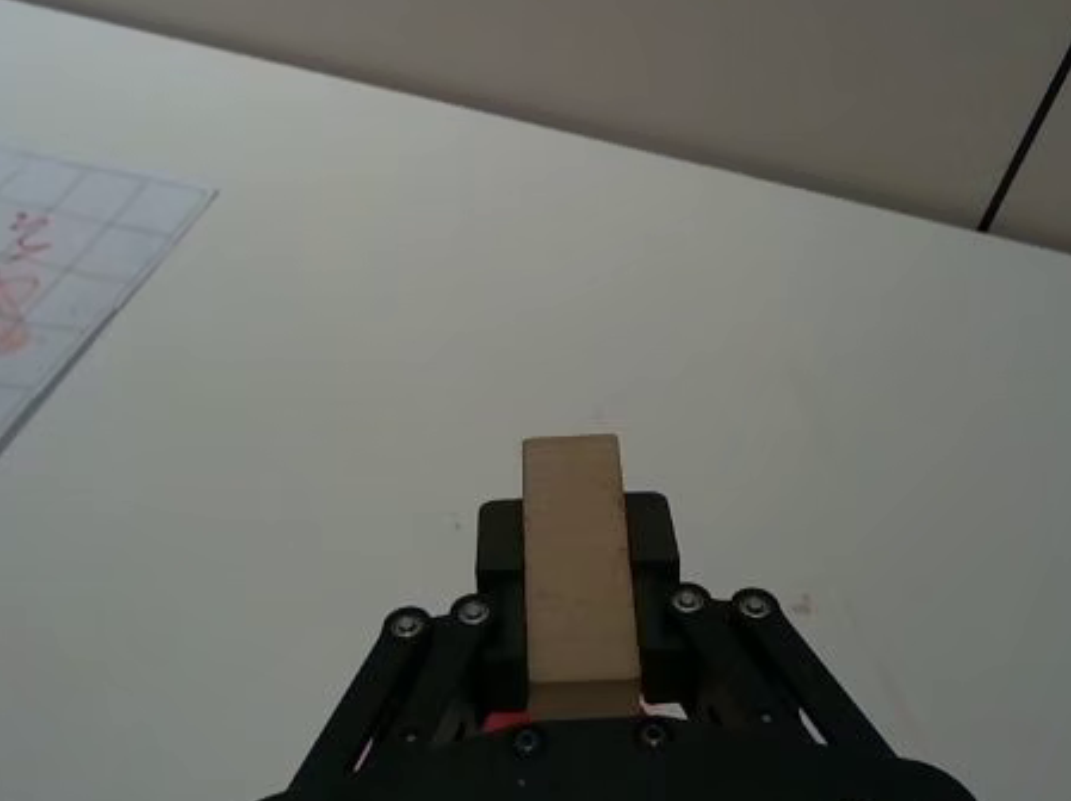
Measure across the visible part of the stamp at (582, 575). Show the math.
True size: about 1.7 cm
Opposite edges: (526, 578), (631, 573)
Size in the image = sqrt((631 - 526)^2 + (578 - 573)^2) = 105 px
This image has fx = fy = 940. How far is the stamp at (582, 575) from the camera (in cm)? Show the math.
Depth = focal length * true size / size in the image = 940 * 1.7 / 105 = 15.2 cm
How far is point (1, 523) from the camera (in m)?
0.266
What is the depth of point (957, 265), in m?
0.381
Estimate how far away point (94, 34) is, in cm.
43.4
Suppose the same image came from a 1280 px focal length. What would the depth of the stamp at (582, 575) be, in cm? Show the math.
Depth = focal length * true size / size in the image = 1280 * 1.7 / 105 = 20.7 cm
